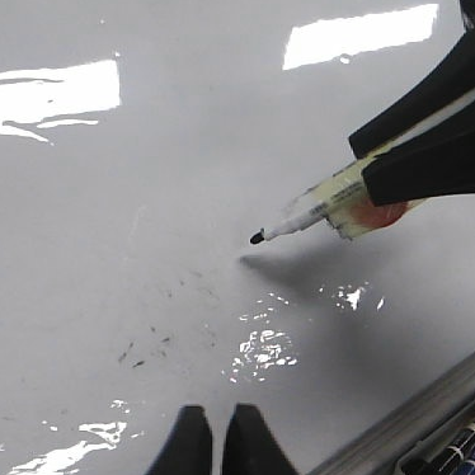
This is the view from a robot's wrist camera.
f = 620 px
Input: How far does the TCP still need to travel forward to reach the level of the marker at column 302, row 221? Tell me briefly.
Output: About 18.8 centimeters, forward only.
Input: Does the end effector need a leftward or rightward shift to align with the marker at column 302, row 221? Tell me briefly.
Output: Right, as far as I can tell.
